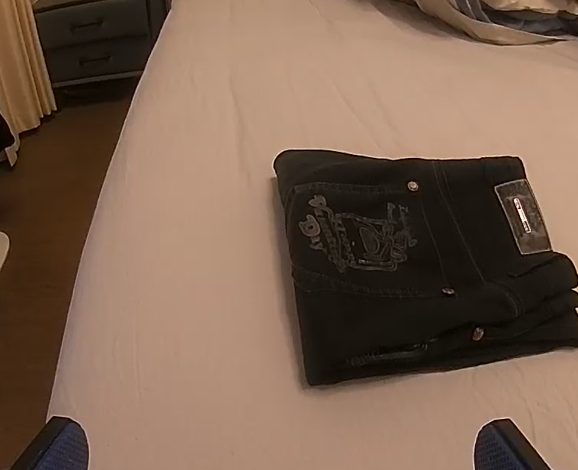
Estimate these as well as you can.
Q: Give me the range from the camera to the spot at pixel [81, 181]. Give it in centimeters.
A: 176
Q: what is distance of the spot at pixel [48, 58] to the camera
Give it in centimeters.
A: 196
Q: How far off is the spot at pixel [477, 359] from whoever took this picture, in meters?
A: 0.38
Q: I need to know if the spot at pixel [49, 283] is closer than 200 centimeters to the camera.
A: yes
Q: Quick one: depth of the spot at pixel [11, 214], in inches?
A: 64
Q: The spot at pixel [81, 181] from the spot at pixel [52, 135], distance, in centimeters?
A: 50
